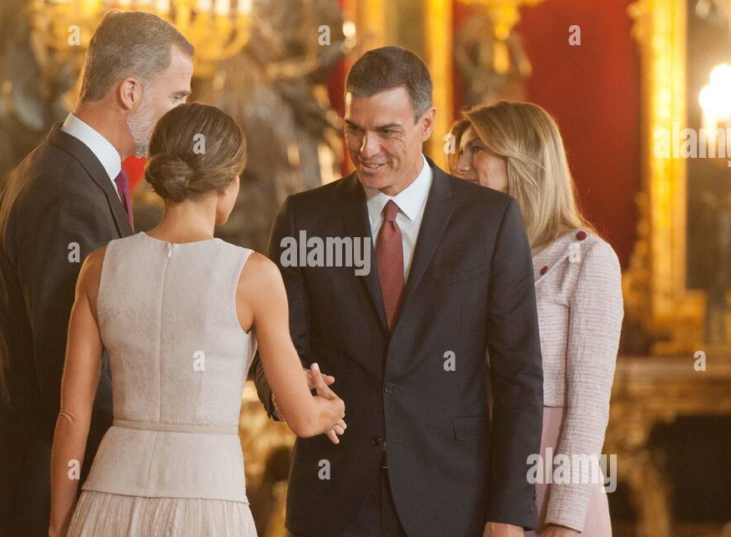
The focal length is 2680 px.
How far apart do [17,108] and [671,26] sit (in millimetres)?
4270

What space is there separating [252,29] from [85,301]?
881 cm

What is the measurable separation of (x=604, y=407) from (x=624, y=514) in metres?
10.1

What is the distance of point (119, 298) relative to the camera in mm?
5048

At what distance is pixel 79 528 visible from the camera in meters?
5.10

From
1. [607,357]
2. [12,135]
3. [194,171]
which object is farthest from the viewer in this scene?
[12,135]

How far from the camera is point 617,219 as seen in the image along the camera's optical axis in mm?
15495

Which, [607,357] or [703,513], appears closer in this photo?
[607,357]

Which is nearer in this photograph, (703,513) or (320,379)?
(320,379)

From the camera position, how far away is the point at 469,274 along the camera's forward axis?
226 inches

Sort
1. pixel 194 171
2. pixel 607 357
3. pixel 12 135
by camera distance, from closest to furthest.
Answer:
pixel 194 171, pixel 607 357, pixel 12 135

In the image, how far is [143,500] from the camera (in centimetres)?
504

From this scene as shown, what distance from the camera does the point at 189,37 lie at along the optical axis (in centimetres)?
1319

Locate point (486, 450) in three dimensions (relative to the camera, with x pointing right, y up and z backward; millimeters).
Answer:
(263, -394, -5810)

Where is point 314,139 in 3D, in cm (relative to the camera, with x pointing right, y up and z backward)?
(-27, 68, -1424)

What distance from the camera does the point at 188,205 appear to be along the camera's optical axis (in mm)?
5137

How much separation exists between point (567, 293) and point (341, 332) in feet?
2.31

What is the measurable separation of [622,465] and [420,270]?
9.10 m

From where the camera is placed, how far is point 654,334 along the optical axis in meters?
15.3

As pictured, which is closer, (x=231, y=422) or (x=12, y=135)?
(x=231, y=422)

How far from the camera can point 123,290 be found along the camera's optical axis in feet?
16.6

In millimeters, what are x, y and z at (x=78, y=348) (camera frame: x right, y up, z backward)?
(-554, -154, -5159)

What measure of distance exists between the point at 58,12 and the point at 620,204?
14.1ft
